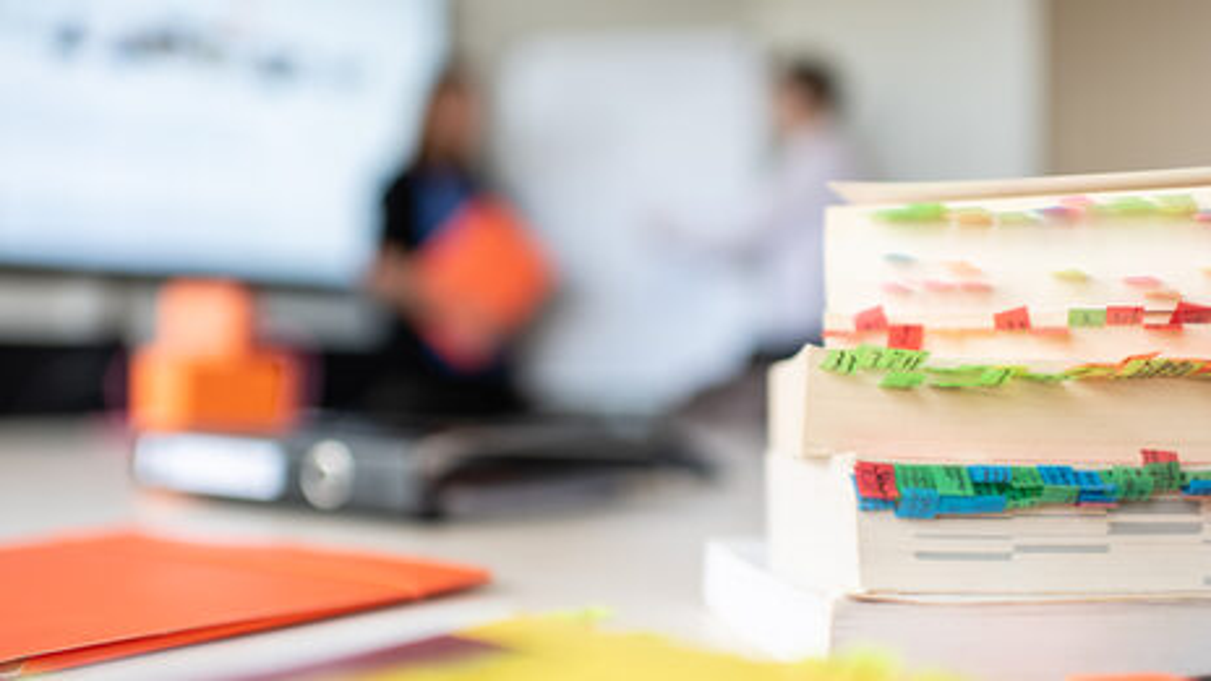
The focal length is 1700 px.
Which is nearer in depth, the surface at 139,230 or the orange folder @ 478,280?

The surface at 139,230.

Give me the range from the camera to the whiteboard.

3.96 m.

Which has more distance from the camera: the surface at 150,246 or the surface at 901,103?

The surface at 901,103.

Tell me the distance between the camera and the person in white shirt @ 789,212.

3.91 m.

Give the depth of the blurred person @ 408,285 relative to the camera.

3.77 m.

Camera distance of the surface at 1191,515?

1.66 m.

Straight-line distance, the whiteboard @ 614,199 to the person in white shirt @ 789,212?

0.41 m.

